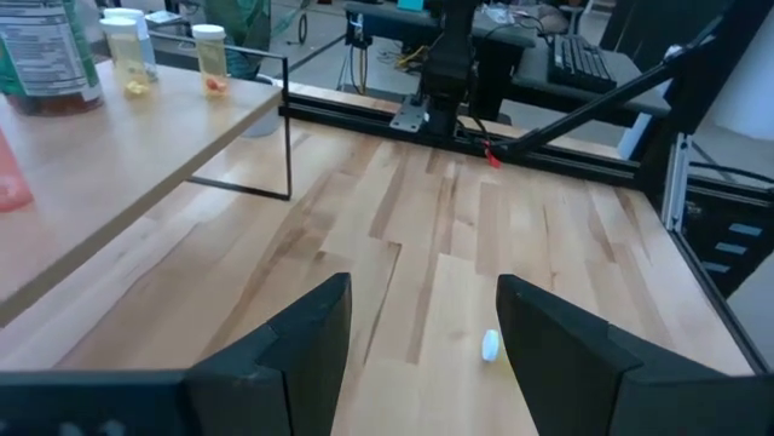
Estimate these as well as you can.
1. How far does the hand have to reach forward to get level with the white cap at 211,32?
For the fingertips to be even with the white cap at 211,32, the arm must advance 284 mm.
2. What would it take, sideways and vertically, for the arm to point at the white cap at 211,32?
The lateral and vertical move bringing the gripper in line with the white cap at 211,32 is 170 mm to the left and 96 mm up.
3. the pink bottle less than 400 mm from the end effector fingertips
Yep
